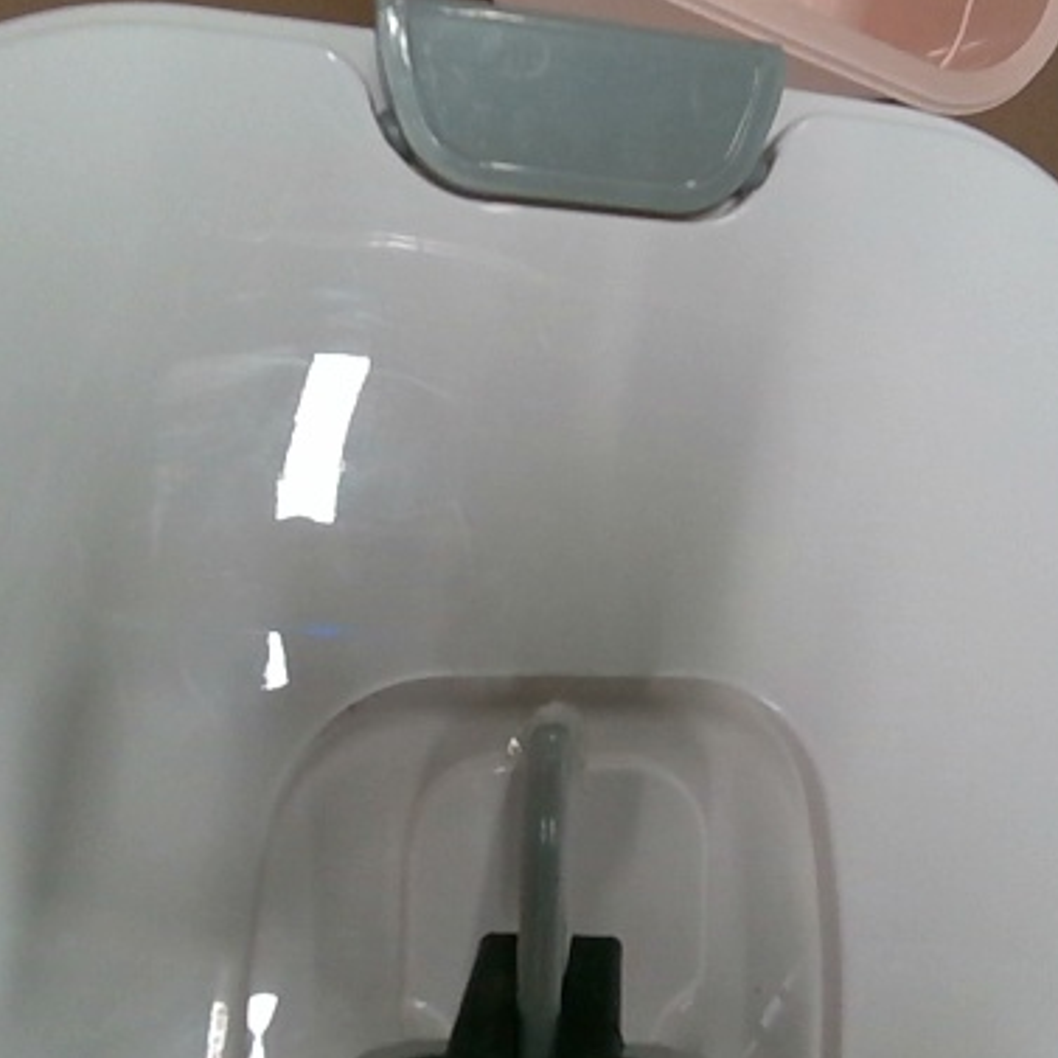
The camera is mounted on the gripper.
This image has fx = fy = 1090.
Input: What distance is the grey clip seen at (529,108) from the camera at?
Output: I'd say 6.3 inches.
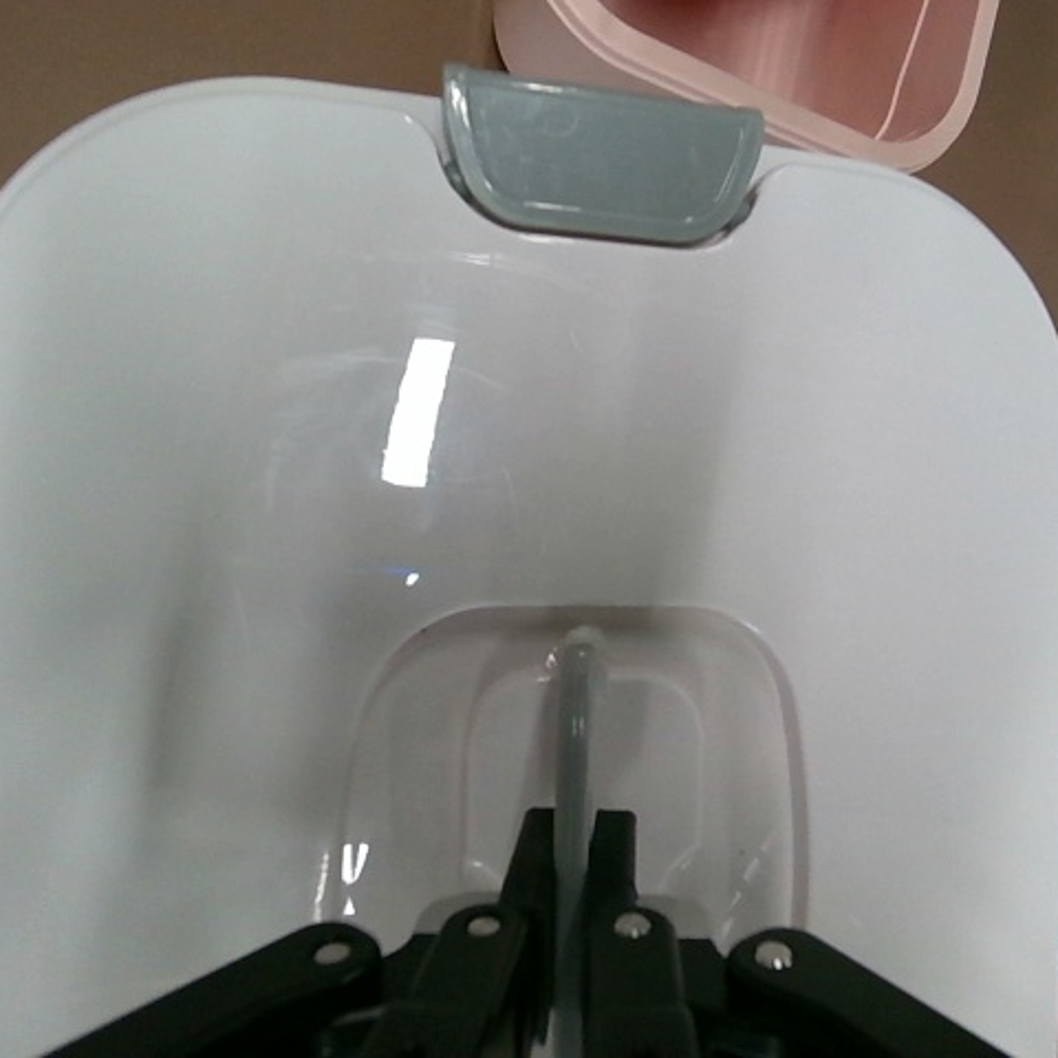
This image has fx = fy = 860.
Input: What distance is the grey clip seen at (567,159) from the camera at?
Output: I'd say 6.3 inches.
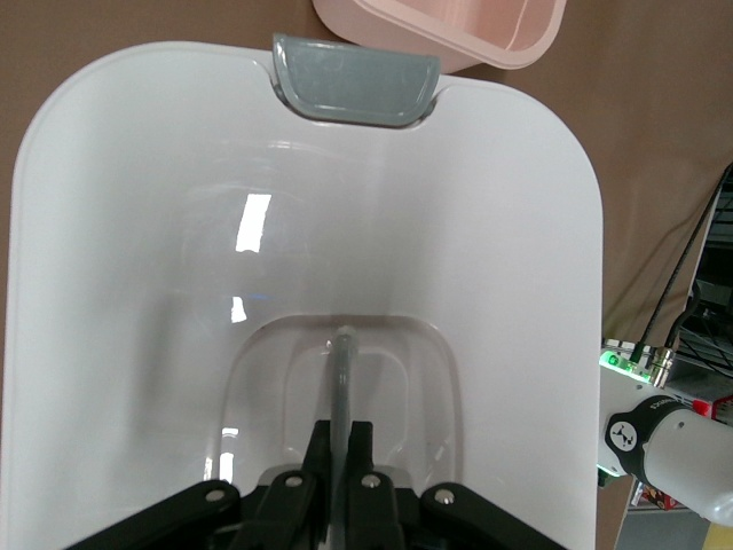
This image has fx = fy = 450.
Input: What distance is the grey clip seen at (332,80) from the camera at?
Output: I'd say 6.3 inches.
